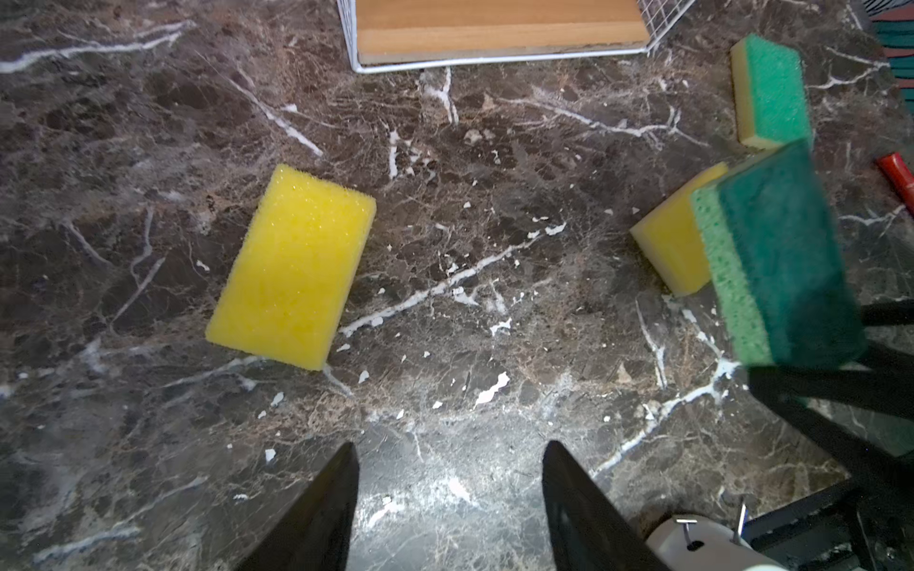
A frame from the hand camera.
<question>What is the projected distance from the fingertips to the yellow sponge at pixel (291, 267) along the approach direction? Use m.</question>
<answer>0.126 m.</answer>
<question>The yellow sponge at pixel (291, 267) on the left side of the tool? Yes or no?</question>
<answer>Yes.</answer>
